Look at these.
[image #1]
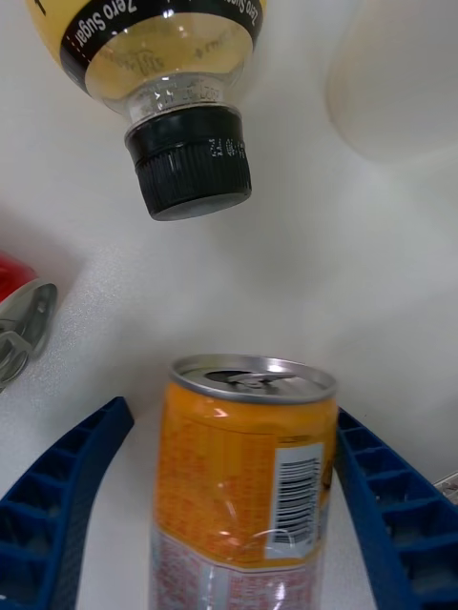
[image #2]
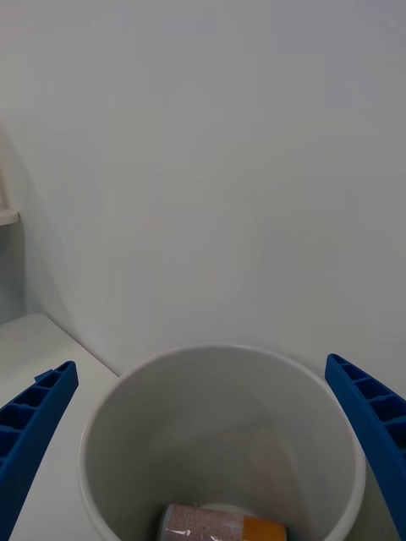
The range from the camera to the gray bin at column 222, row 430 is 14 inches.
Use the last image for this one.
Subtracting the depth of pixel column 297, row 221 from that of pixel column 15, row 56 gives 9 inches.
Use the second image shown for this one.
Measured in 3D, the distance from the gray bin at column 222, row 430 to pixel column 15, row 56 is 24 inches.
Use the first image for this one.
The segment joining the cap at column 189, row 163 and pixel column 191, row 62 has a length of 1 inch.
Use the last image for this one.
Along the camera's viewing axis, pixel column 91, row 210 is 20 inches out.
